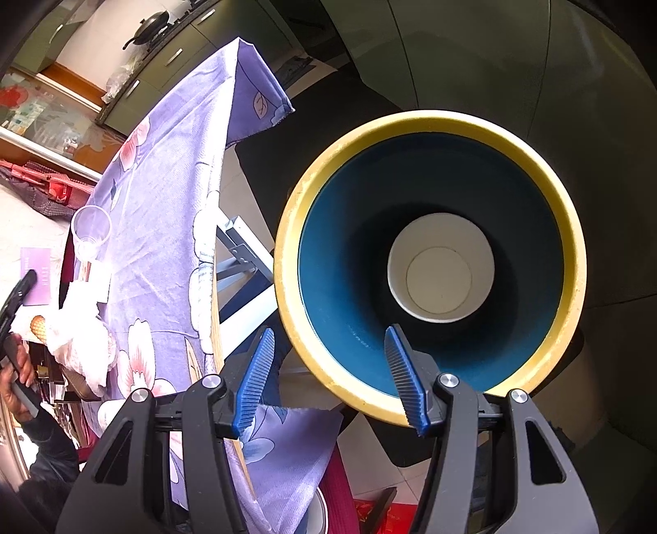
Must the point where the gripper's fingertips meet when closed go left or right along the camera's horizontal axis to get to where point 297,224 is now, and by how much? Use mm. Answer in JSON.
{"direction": "left", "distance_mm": 24}

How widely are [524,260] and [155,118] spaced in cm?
52.0

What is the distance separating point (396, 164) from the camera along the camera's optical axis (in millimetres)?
216

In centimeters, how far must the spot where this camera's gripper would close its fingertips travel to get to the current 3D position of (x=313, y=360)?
4.8

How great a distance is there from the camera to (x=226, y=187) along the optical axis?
4.181ft

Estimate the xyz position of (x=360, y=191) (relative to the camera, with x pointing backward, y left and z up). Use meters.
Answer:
(-0.242, -0.035, 0.079)

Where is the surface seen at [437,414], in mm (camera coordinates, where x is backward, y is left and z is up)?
(-63, -34, -43)

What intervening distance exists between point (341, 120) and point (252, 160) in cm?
51.2

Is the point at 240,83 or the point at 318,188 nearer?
the point at 318,188

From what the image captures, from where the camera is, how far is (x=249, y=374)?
8.2 centimetres

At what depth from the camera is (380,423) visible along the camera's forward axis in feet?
2.42

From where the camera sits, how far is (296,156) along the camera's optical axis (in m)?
1.09

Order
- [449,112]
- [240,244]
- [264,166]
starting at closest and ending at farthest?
[449,112] → [240,244] → [264,166]

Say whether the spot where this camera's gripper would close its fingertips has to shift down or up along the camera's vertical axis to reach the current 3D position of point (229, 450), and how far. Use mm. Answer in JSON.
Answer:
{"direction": "down", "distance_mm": 80}

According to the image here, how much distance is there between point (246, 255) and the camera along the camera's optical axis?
0.41m

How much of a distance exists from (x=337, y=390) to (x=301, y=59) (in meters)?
1.90

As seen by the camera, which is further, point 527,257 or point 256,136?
point 256,136

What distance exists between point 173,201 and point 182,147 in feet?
0.25

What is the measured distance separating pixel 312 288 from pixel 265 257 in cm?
23.3

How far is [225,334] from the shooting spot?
0.902 ft

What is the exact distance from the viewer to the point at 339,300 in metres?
0.25

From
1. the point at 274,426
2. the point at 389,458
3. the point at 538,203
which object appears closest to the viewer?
the point at 538,203

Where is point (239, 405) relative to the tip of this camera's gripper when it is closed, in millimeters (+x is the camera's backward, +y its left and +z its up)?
(61, 28, -5)

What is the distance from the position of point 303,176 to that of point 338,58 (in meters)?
1.25

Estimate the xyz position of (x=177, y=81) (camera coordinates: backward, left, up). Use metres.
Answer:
(-1.095, 0.977, 1.245)

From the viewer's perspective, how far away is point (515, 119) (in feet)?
1.10

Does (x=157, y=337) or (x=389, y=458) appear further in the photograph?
(x=389, y=458)
